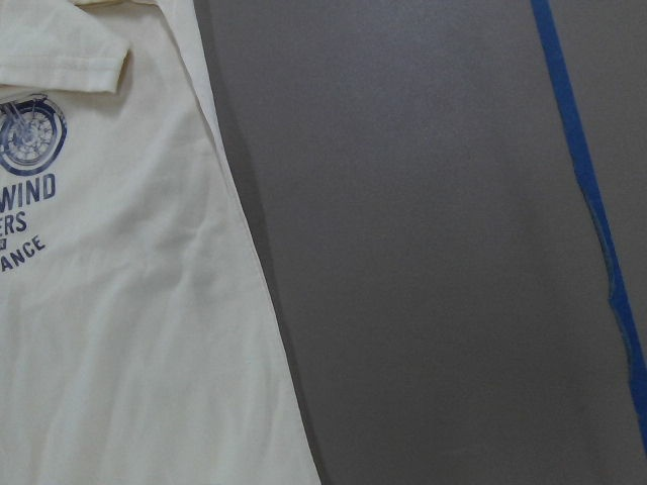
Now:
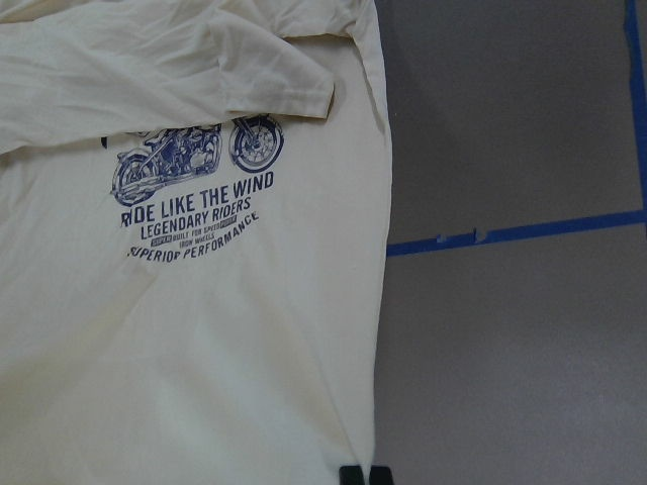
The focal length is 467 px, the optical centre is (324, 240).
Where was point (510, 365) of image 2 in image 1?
out of view
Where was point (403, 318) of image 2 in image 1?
out of view
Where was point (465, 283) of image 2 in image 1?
out of view
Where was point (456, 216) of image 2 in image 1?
out of view
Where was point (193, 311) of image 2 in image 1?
out of view
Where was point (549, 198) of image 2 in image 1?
out of view
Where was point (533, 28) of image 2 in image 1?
[479, 282]
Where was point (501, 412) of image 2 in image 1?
out of view
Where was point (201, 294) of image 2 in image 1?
out of view
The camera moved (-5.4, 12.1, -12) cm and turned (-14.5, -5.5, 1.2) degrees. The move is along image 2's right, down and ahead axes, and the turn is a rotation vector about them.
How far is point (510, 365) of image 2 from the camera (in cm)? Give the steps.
Same point in image 1: out of view, so can't triangulate
Estimated depth ≈ 35.6 cm
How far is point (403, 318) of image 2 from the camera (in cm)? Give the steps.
Same point in image 1: out of view, so can't triangulate
Estimated depth ≈ 37.8 cm
